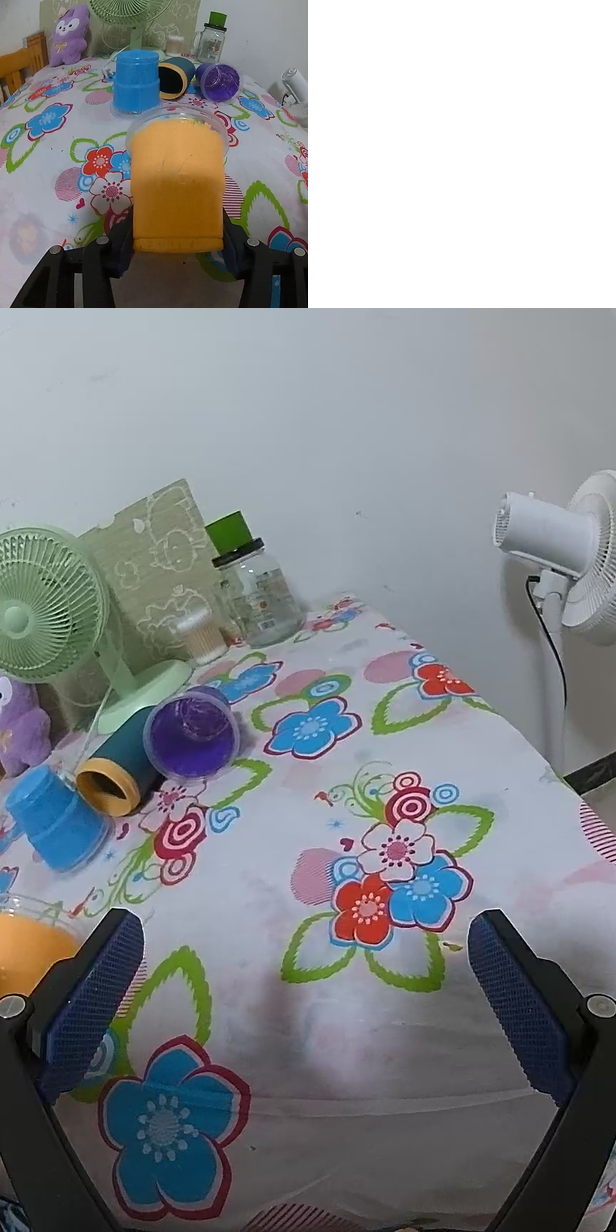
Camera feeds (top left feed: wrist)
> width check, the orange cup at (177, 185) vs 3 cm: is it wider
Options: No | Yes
Yes
